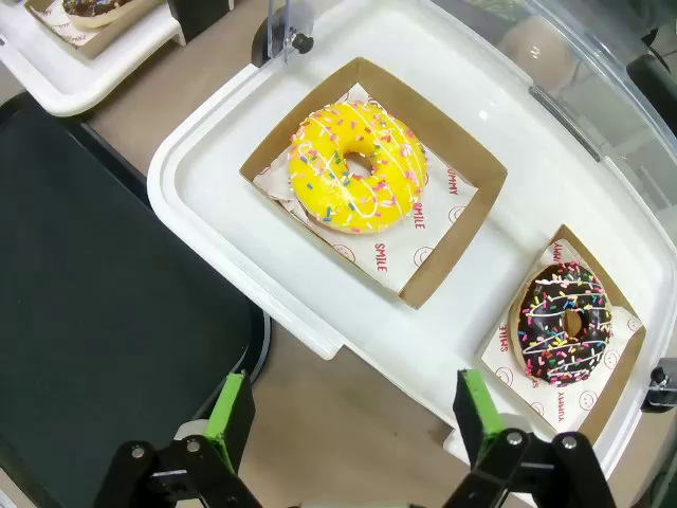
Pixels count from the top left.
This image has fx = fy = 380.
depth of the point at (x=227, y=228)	24.5 cm.
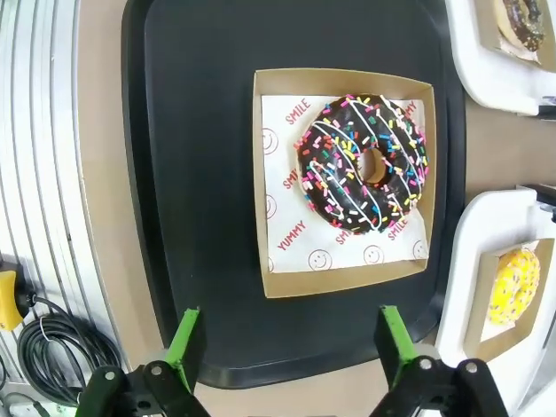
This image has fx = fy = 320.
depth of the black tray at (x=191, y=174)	21.4 cm.
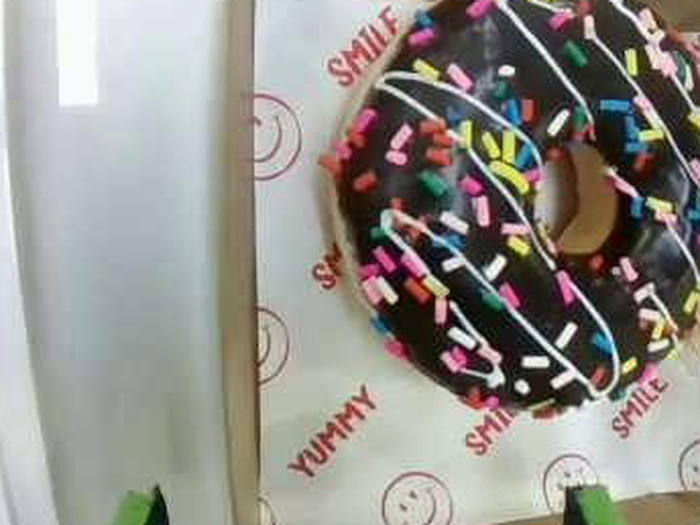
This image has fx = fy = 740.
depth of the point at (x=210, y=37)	14.5 cm.
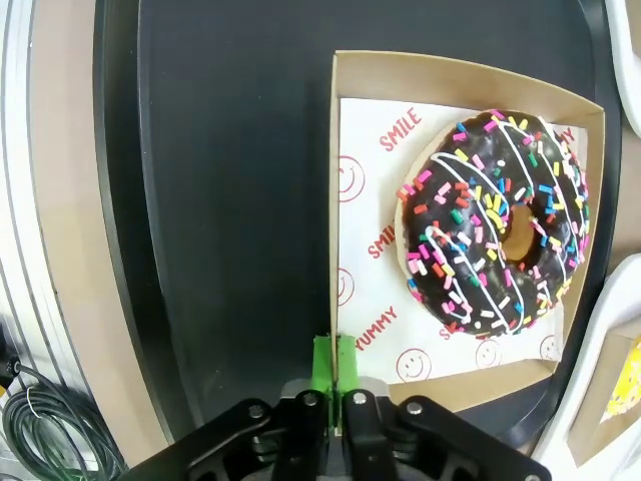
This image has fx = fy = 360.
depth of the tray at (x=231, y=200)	13.8 cm.
